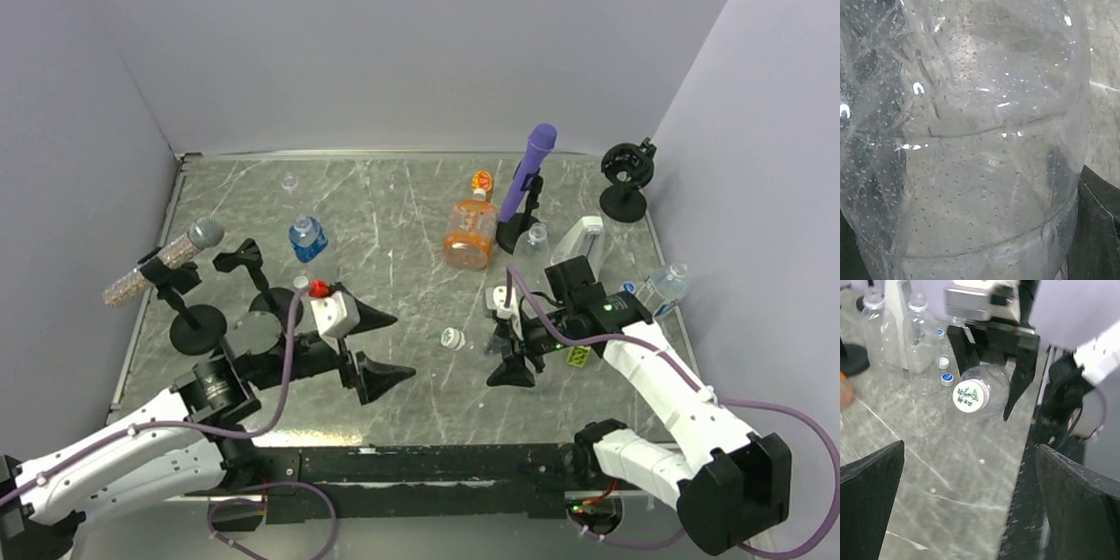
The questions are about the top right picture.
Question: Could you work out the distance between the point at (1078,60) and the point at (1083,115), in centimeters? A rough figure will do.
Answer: My estimate is 4 centimeters.

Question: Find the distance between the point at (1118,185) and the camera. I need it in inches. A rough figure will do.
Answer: I'd estimate 11 inches.

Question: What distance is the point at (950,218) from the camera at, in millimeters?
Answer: Roughly 68 millimeters.

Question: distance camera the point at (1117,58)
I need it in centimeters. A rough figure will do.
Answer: The depth is 28 centimeters.

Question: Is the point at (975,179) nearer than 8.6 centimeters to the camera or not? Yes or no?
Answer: Yes

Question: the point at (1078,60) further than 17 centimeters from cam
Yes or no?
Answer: Yes

